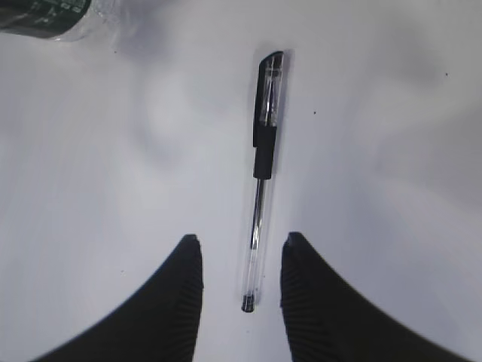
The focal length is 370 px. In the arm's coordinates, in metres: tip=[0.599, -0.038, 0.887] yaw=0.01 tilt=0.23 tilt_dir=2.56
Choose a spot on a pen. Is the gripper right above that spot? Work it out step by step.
Pen: pixel (263, 151)
Where the gripper would land: (265, 166)
Offset right in the picture ≈ -0.001 m
Offset up in the picture ≈ 0.009 m
Picture right, in the arm's axes = (cos(yaw), sin(yaw)) = (cos(0.01), sin(0.01)) = (1.000, 0.010)
Picture up, in the arm's axes = (-sin(yaw), cos(yaw)) = (-0.010, 1.000)
Move = offset right · picture right + offset up · picture up = -0.001 · (1.000, 0.010) + 0.009 · (-0.010, 1.000) = (-0.001, 0.009) m
New position = tip + move = (0.599, -0.038) + (-0.001, 0.009) = (0.598, -0.029) m
Length of the move = √((-0.001)² + 0.009²) = 0.009 m
Lined up (within 0.02 m)? 0.009 < 0.02, so yes
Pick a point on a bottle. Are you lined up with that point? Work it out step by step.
Bottle: pixel (45, 15)
Where the gripper would land: (265, 166)
Offset right in the picture ≈ -0.098 m
Offset up in the picture ≈ 0.075 m
Picture right, in the arm's axes = (cos(yaw), sin(yaw)) = (cos(0.01), sin(0.01)) = (1.000, 0.010)
Picture up, in the arm's axes = (-sin(yaw), cos(yaw)) = (-0.010, 1.000)
Move = offset right · picture right + offset up · picture up = -0.098 · (1.000, 0.010) + 0.075 · (-0.010, 1.000) = (-0.099, 0.074) m
New position = tip + move = (0.599, -0.038) + (-0.099, 0.074) = (0.500, 0.036) m
Length of the move = √((-0.099)² + 0.074²) = 0.124 m
Lined up (within 0.02 m)? 0.124 ≥ 0.02, so no
